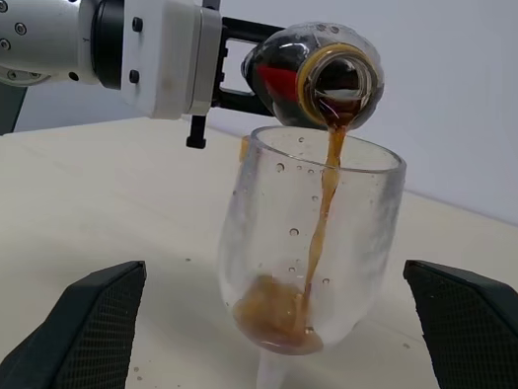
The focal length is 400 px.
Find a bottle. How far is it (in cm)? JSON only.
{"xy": [312, 63], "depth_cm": 14.8}
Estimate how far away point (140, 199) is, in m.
0.465
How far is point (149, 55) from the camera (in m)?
0.175
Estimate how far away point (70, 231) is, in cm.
38.3
